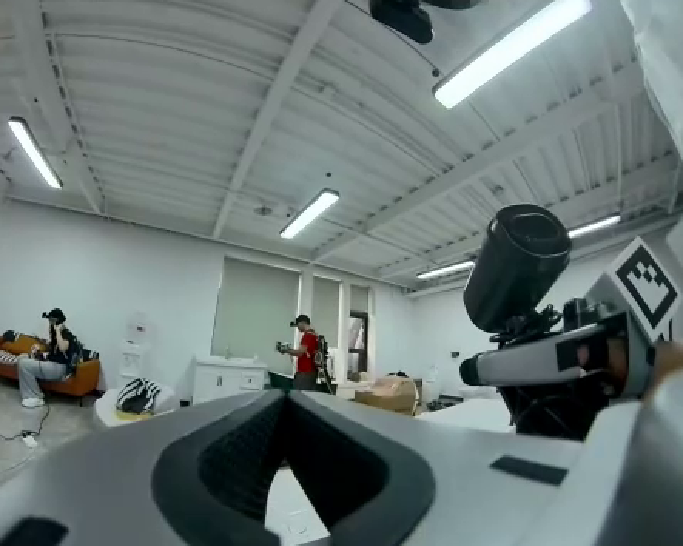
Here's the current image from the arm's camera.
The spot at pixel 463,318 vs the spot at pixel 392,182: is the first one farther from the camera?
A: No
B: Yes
B

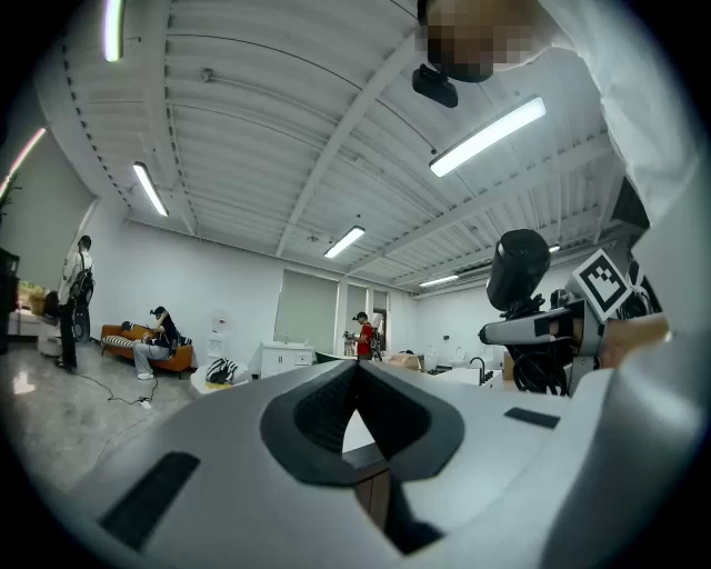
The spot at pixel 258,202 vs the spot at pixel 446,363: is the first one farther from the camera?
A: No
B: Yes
A

